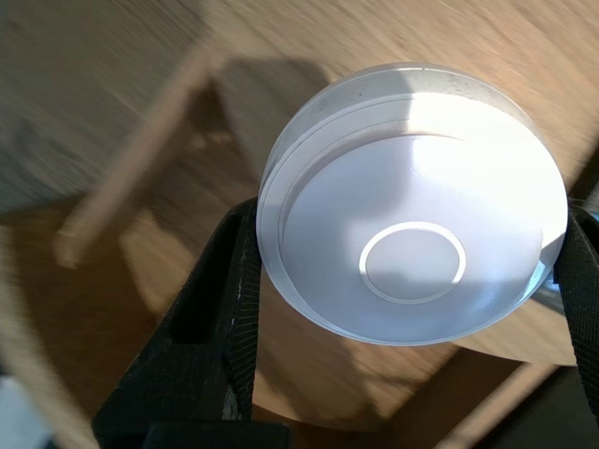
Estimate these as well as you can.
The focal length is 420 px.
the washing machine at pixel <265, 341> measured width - Not in frame.
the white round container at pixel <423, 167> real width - 7 cm.
